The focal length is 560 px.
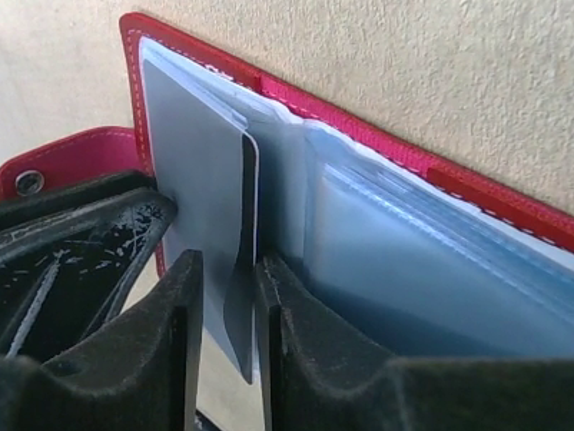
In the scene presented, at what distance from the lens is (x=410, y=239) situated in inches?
4.07

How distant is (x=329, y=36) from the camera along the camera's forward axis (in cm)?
10.3

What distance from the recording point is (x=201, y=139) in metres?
0.14

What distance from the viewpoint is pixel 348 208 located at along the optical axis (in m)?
0.11

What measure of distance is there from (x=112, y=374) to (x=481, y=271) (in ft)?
0.20

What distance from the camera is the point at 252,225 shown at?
0.453ft

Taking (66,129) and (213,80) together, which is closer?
(213,80)

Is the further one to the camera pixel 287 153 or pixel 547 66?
pixel 287 153

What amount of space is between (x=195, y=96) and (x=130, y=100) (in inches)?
2.05

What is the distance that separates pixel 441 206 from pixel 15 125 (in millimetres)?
281

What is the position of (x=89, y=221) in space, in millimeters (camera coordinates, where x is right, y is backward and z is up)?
(-54, -148, -2)

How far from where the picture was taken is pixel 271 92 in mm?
119

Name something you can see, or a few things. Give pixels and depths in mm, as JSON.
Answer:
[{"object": "protruding card", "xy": [203, 159], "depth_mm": 144}]

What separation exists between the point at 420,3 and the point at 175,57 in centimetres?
7.1

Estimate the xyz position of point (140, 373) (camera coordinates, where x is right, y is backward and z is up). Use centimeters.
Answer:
(-1.8, -6.9, -1.9)

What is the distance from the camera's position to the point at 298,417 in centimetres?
6.6

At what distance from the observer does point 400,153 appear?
0.10 m

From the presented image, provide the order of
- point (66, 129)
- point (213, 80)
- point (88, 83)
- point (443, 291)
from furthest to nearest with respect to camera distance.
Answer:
point (66, 129) > point (88, 83) > point (213, 80) > point (443, 291)
